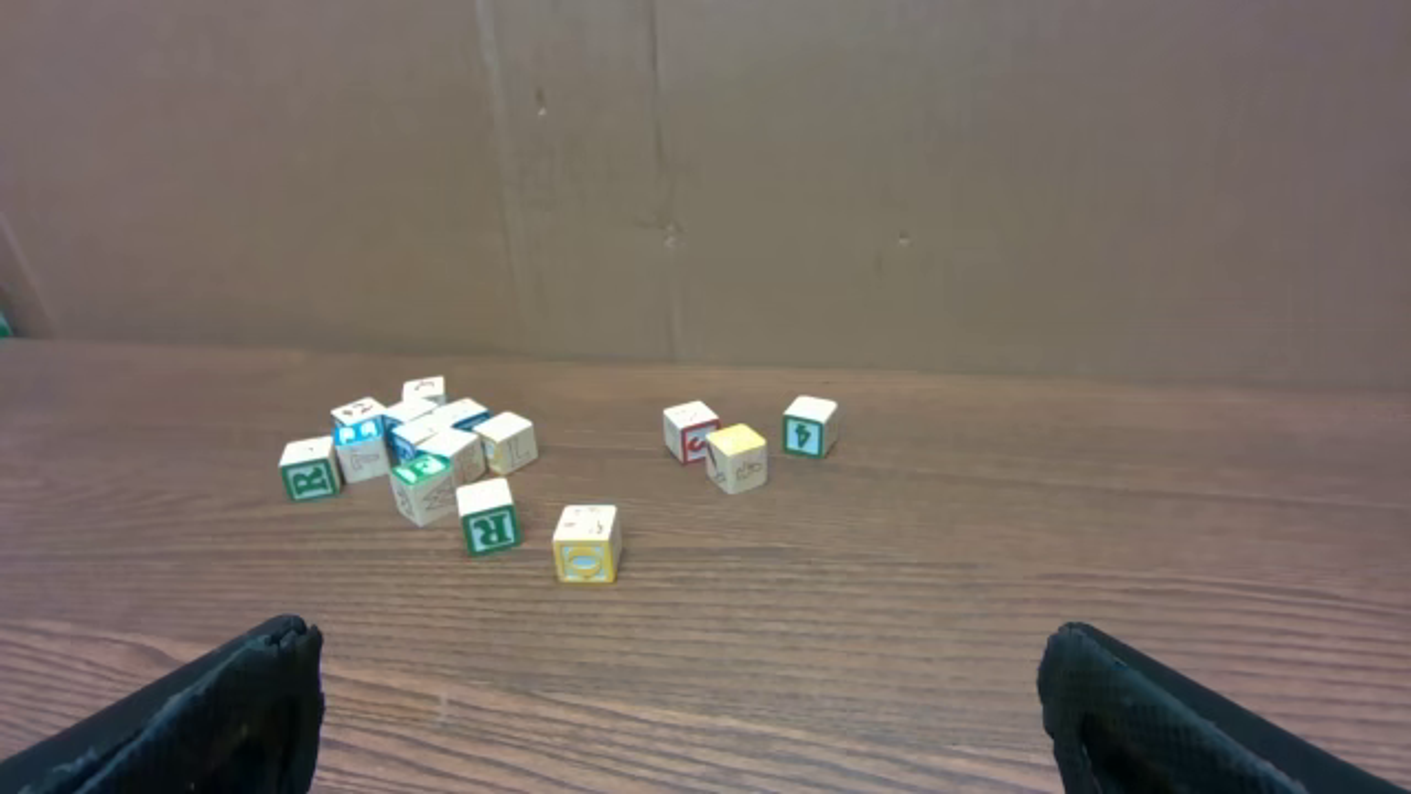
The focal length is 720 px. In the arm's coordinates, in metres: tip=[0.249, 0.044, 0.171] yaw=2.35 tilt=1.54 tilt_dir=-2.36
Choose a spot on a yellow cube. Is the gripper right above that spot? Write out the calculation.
Yellow cube: pixel (737, 451)
Where the gripper would land: below the image
Error right in the image ≈ 0.014 m
Error up in the image ≈ 0.311 m
Image right, in the arm's axes = (cos(yaw), sin(yaw)) = (cos(2.35), sin(2.35)) = (-0.703, 0.711)
Image up, in the arm's axes = (-sin(yaw), cos(yaw)) = (-0.711, -0.703)
Move = error right × image right + error up × image up = 0.014 × (-0.703, 0.711) + 0.311 × (-0.711, -0.703) = (-0.231, -0.209) m
Target = tip + move = (0.249, 0.044) + (-0.231, -0.209) = (0.018, -0.165) m
Distance to move = √((-0.231)² + (-0.209)²) = 0.312 m
Lined up (within 0.02 m)? 0.312 ≥ 0.02, so no
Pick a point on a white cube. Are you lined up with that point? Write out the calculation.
White cube: pixel (508, 431)
Where the gripper would land: below the image
Error right in the image ≈ -0.139 m
Error up in the image ≈ 0.353 m
Image right, in the arm's axes = (cos(yaw), sin(yaw)) = (cos(2.35), sin(2.35)) = (-0.703, 0.711)
Image up, in the arm's axes = (-sin(yaw), cos(yaw)) = (-0.711, -0.703)
Move = error right × image right + error up × image up = -0.139 × (-0.703, 0.711) + 0.353 × (-0.711, -0.703) = (-0.153, -0.347) m
Target = tip + move = (0.249, 0.044) + (-0.153, -0.347) = (0.096, -0.303) m
Distance to move = √((-0.153)² + (-0.347)²) = 0.379 m
Lined up (within 0.02 m)? 0.379 ≥ 0.02, so no
